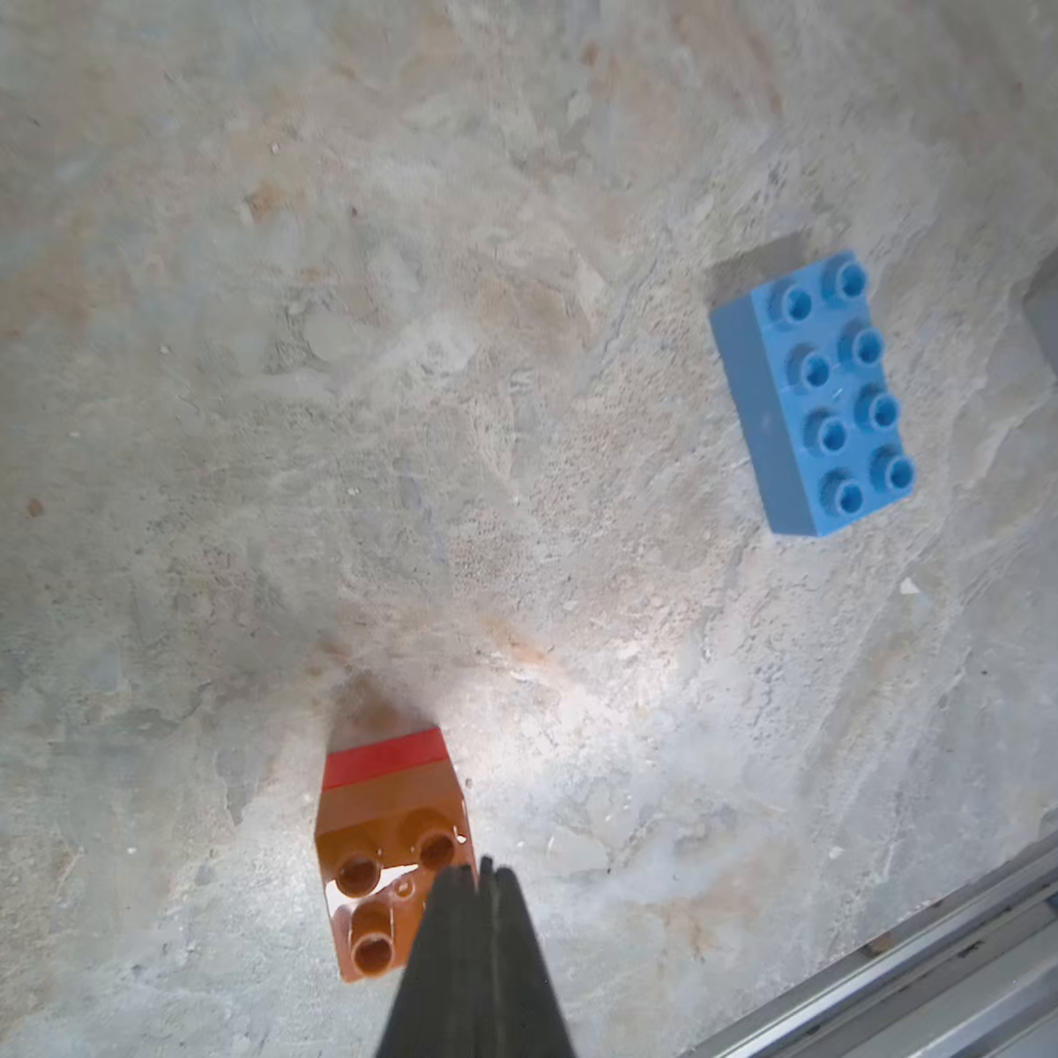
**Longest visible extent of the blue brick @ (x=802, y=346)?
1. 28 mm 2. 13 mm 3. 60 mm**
3

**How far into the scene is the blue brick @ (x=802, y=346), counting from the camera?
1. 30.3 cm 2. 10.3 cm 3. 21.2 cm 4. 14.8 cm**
4

